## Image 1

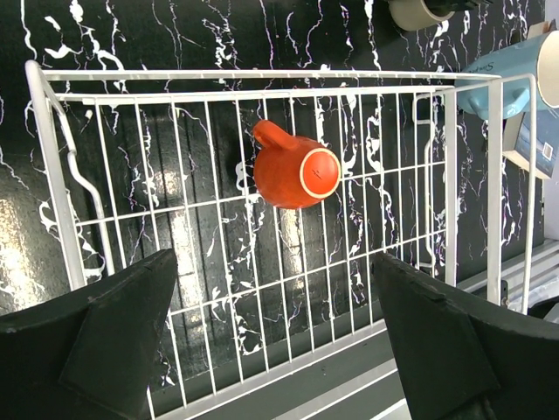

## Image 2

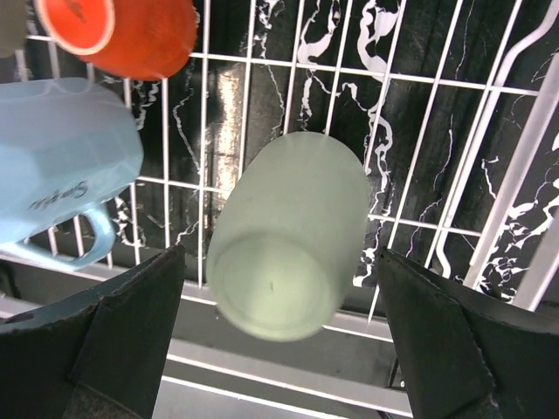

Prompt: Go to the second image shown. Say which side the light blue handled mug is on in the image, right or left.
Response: Left

